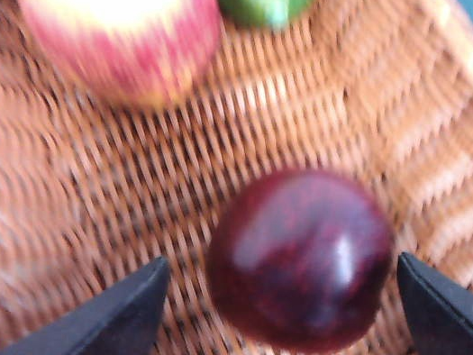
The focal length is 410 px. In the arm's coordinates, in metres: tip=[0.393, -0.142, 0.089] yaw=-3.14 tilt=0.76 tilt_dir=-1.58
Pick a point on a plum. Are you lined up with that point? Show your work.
Plum: at (299, 258)
Spot straight below the gripper: (287, 266)
Gap right in the image: about 0.003 m
Gap up in the image: about 0.001 m
Image right, in the arm's axes = (cos(yaw), sin(yaw)) = (cos(-3.14), sin(-3.14)) = (-1.000, -0.002)
Image up, in the arm's axes = (-sin(yaw), cos(yaw)) = (0.002, -1.000)
Move = gap right * image right + gap up * image up = 0.003 * (-1.000, -0.002) + 0.001 * (0.002, -1.000) = (-0.003, -0.001) m
Goal = tip + move = (0.393, -0.142) + (-0.003, -0.001) = (0.390, -0.143) m
Distance to move = sqrt((-0.003)^2 + (-0.001)^2) = 0.003 m
Lined up (within 0.02 m)? 0.003 < 0.02, so yes
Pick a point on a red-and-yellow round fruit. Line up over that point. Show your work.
Red-and-yellow round fruit: at (121, 23)
Spot straight below the gripper: (287, 266)
Gap right in the image: about -0.055 m
Gap up in the image: about 0.076 m
Image right, in the arm's axes = (cos(yaw), sin(yaw)) = (cos(-3.14), sin(-3.14)) = (-1.000, -0.002)
Image up, in the arm's axes = (-sin(yaw), cos(yaw)) = (0.002, -1.000)
Move = gap right * image right + gap up * image up = -0.055 * (-1.000, -0.002) + 0.076 * (0.002, -1.000) = (0.055, -0.076) m
Goal = tip + move = (0.393, -0.142) + (0.055, -0.076) = (0.448, -0.218) m
Distance to move = sqrt(0.055^2 + (-0.076)^2) = 0.094 m
Already lined up (within 0.02 m)? 0.094 >= 0.02, so no
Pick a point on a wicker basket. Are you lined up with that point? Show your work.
Wicker basket: at (457, 159)
Spot straight below the gripper: (287, 266)
Gap right in the image: about 0.065 m
Gap up in the image: about 0.042 m
Image right, in the arm's axes = (cos(yaw), sin(yaw)) = (cos(-3.14), sin(-3.14)) = (-1.000, -0.002)
Image up, in the arm's axes = (-sin(yaw), cos(yaw)) = (0.002, -1.000)
Move = gap right * image right + gap up * image up = 0.065 * (-1.000, -0.002) + 0.042 * (0.002, -1.000) = (-0.065, -0.042) m
Goal = tip + move = (0.393, -0.142) + (-0.065, -0.042) = (0.328, -0.184) m
Distance to move = sqrt((-0.065)^2 + (-0.042)^2) = 0.077 m
Lined up (within 0.02 m)? 0.077 >= 0.02, so no
